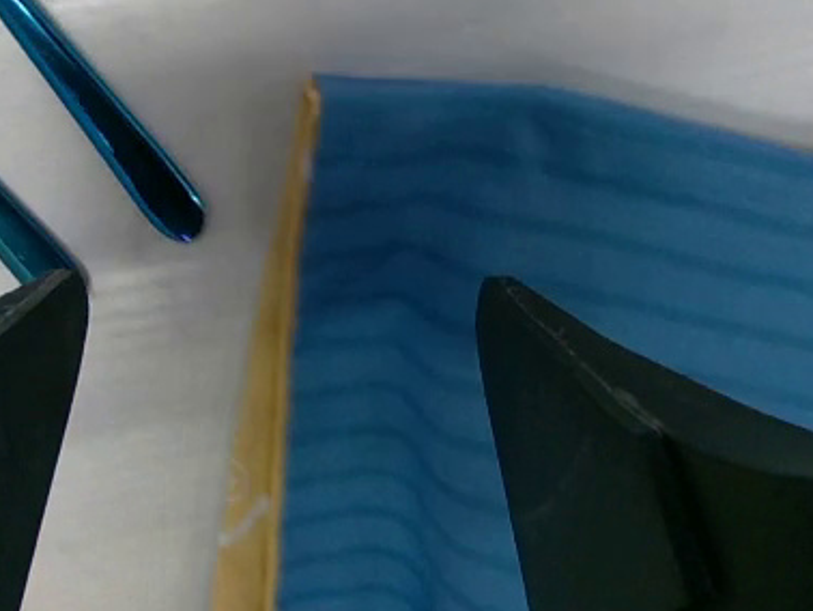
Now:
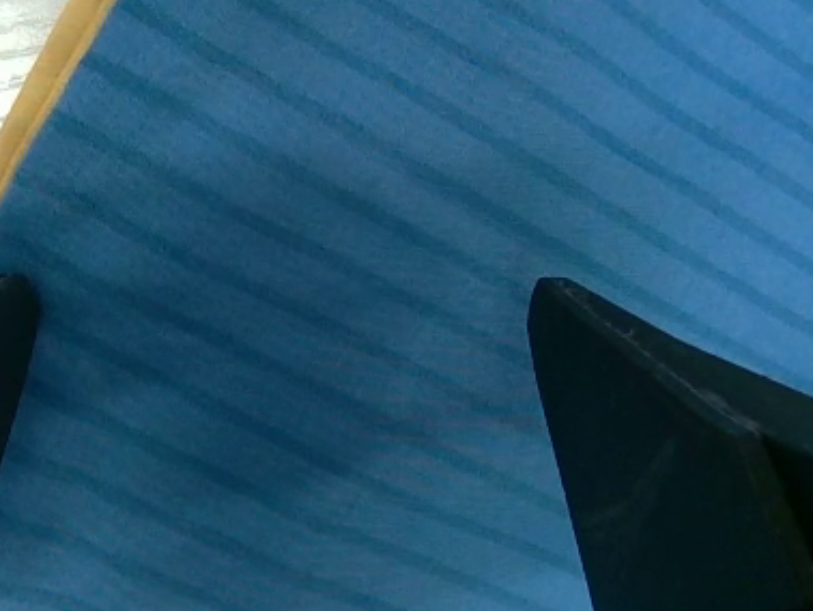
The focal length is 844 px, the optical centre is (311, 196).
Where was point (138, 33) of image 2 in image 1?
out of view
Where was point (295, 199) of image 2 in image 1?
out of view
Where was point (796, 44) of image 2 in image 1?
out of view
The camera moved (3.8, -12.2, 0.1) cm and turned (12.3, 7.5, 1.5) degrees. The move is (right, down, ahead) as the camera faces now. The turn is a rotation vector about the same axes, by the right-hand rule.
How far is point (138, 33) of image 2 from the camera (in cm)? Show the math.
Same point in image 1: out of view, so can't triangulate
Depth by eye ≈ 14.4 cm
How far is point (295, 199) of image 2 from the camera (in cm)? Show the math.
Same point in image 1: out of view, so can't triangulate
Depth by eye ≈ 15.4 cm
